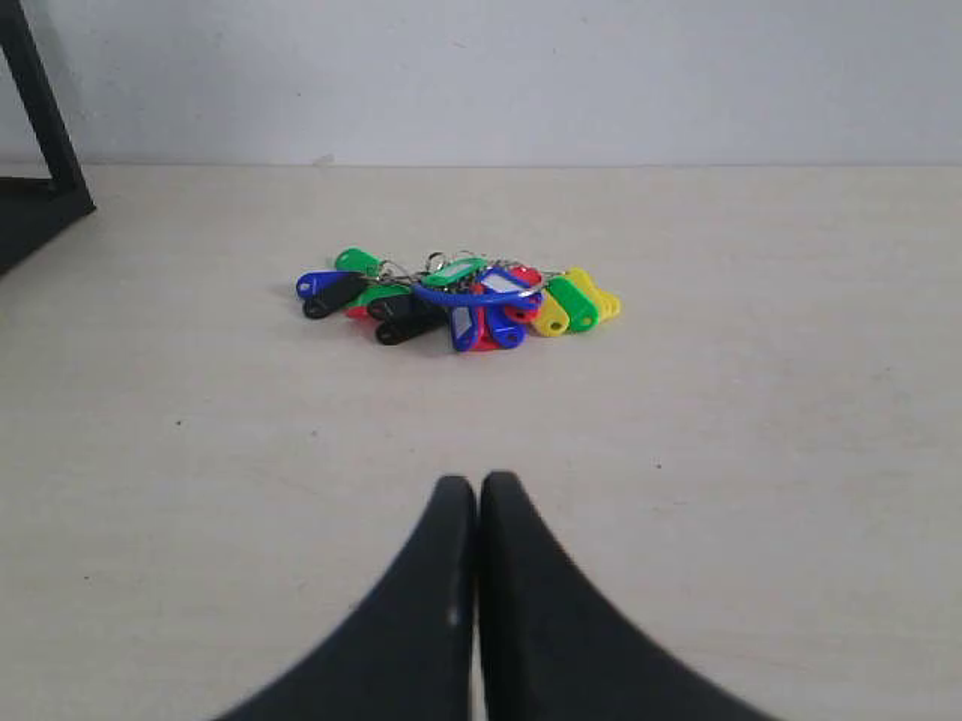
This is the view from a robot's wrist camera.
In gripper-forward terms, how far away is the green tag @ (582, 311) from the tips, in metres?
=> about 0.330 m
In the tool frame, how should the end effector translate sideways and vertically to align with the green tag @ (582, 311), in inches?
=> 2.7 in to the right, 3.0 in down
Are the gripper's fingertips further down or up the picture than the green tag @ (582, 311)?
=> down
